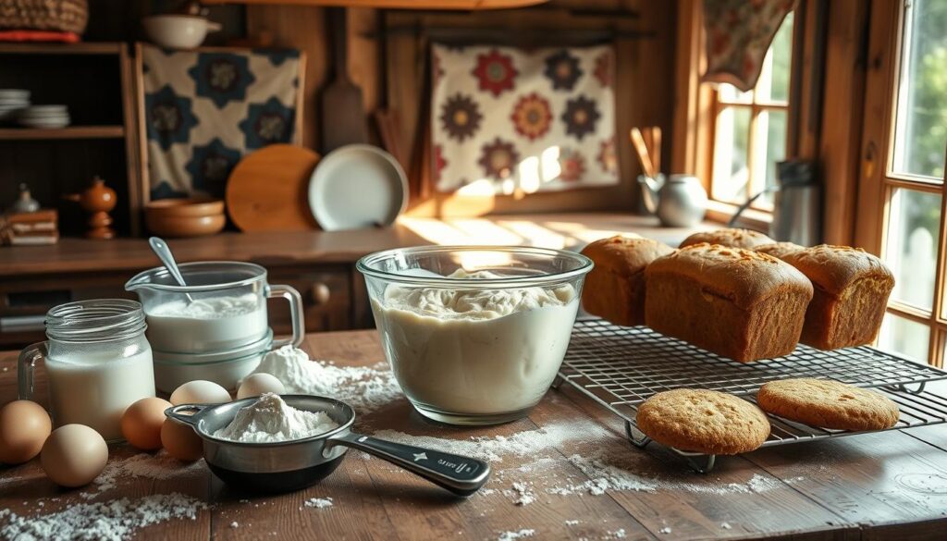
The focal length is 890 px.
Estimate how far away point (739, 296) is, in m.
1.354
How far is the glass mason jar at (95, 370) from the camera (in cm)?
107.3
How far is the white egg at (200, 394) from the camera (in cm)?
110.6
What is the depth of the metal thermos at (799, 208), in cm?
241.6
